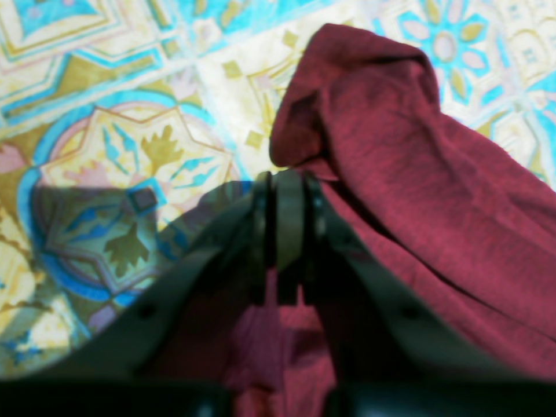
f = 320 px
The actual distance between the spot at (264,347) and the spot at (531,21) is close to 25.2cm.
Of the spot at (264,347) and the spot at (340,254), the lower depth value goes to the spot at (340,254).
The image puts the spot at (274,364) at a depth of 13.5cm.
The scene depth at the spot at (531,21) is 19.4cm.
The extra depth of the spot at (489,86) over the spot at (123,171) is 5.3cm.
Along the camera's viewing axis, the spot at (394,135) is 15.1cm out.
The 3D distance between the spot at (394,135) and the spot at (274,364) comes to 11.9cm.
